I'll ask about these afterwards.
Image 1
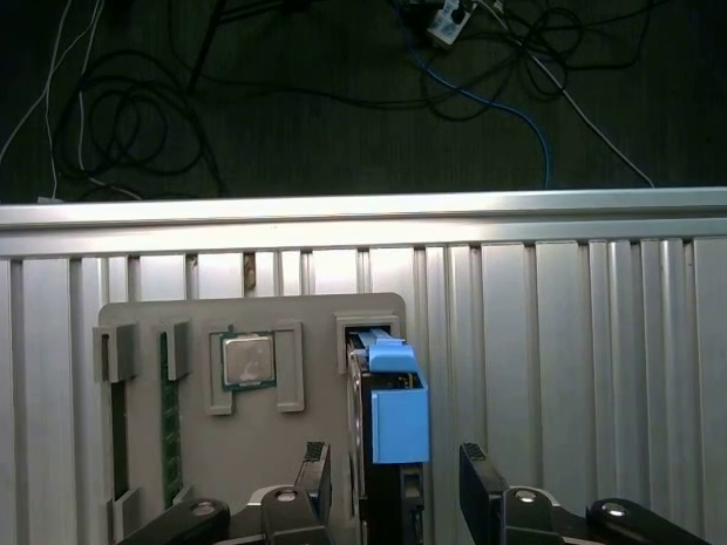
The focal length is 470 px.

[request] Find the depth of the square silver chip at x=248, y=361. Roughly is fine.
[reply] 30 centimeters
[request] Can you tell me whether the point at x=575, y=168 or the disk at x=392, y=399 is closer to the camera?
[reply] the disk at x=392, y=399
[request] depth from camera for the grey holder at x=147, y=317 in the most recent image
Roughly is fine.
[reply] 31 centimeters
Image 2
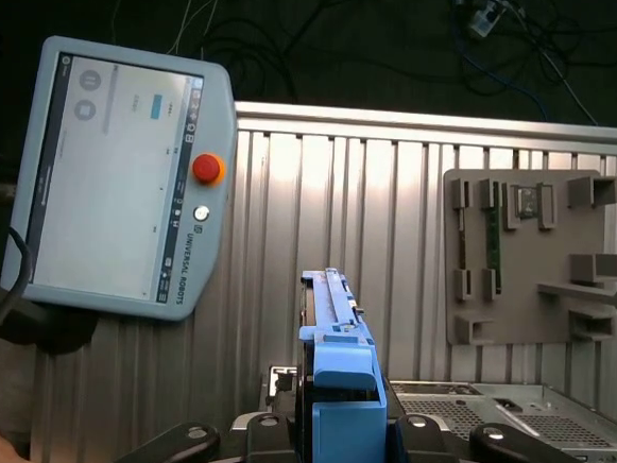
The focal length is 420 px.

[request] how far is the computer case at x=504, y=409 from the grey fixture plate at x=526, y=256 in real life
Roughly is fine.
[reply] 19 centimeters
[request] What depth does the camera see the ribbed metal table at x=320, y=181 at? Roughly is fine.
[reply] 51 centimeters
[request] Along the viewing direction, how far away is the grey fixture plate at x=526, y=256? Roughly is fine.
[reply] 52 centimeters
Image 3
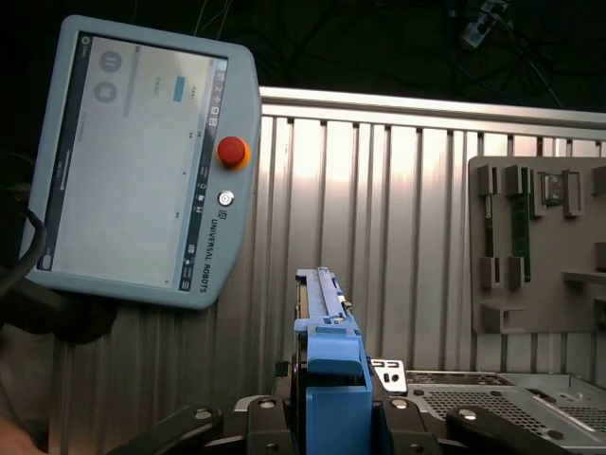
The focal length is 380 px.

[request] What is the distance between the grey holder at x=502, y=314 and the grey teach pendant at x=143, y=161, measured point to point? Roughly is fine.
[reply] 43 centimeters
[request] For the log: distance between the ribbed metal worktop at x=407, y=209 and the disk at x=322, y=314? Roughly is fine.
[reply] 34 centimeters
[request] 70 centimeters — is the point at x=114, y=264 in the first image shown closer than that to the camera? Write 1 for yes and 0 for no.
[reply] 1
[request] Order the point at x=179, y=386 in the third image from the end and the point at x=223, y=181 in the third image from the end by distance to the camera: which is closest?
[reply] the point at x=179, y=386 in the third image from the end
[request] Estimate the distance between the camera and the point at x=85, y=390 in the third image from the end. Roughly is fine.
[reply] 32 centimeters
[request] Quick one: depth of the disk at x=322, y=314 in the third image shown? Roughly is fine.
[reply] 15 centimeters
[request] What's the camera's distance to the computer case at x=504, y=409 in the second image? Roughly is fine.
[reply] 43 centimeters
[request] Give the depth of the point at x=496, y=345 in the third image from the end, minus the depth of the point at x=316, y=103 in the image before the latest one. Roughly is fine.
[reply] -103 centimeters
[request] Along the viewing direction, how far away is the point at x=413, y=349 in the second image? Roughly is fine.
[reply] 52 centimeters
